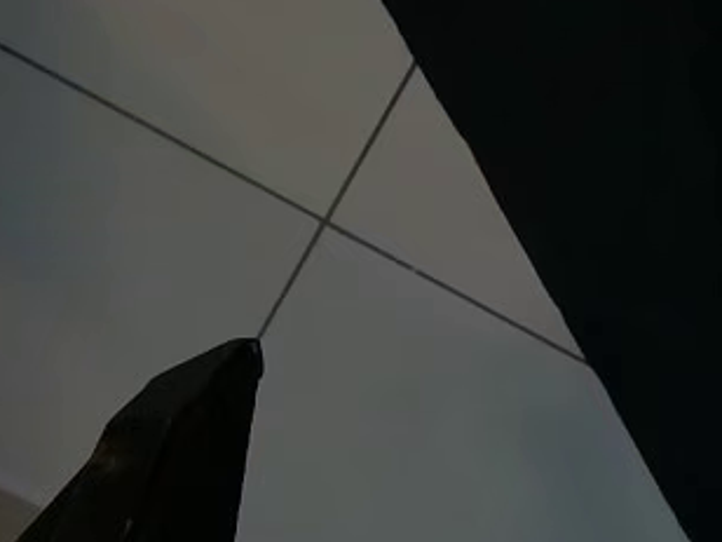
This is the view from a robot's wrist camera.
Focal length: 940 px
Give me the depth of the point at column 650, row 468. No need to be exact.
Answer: 75 centimeters
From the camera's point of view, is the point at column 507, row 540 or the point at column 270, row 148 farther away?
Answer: The point at column 507, row 540
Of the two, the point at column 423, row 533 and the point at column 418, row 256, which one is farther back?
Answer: The point at column 423, row 533
